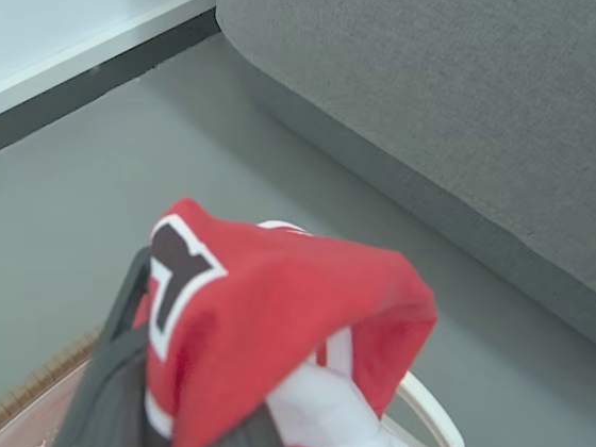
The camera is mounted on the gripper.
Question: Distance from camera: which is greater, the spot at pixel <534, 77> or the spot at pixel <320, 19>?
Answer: It's the spot at pixel <320, 19>.

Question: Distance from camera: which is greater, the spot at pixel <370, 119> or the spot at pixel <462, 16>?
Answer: It's the spot at pixel <370, 119>.

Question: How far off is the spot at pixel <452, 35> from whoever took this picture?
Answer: Depth: 34 cm.

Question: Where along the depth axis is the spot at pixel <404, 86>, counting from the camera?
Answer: Approximately 37 cm.

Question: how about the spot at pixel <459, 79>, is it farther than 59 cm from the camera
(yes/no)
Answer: no

